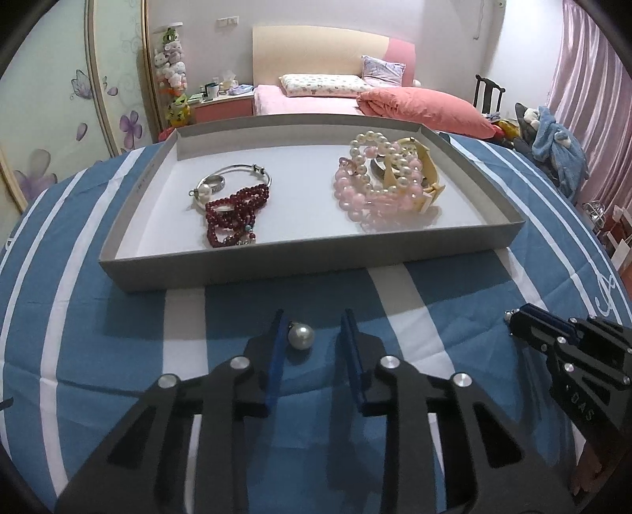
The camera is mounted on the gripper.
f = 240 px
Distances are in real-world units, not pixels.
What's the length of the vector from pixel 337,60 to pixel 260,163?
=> Around 204.5 cm, point to point.
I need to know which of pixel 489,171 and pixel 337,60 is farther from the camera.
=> It would be pixel 337,60.
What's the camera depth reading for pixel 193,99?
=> It's 139.1 cm away.
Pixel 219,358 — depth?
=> Maybe 11.1 cm.
